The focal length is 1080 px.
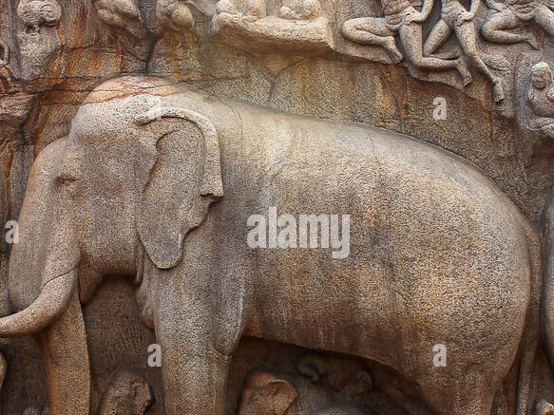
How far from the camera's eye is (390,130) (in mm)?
6559

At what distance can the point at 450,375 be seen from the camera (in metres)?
6.17

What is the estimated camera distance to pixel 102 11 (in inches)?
250

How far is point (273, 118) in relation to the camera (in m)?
6.45

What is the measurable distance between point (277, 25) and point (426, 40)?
0.88 meters

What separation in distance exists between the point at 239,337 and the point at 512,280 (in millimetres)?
1604

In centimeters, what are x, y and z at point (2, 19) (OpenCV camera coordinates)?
(-160, -109, 644)

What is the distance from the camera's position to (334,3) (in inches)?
255

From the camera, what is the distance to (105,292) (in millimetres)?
6557

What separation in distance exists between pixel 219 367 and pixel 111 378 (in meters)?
0.77

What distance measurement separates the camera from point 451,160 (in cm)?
642

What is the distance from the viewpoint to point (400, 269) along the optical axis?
6102 millimetres

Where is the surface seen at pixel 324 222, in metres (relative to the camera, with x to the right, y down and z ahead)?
(0.27, 0.09, 6.17)

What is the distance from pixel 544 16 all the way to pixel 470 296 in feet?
5.58

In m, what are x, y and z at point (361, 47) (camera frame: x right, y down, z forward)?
(0.50, -0.94, 6.43)

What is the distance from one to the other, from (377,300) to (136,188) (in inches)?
60.4

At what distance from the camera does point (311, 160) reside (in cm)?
624

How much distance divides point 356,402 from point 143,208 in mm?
1777
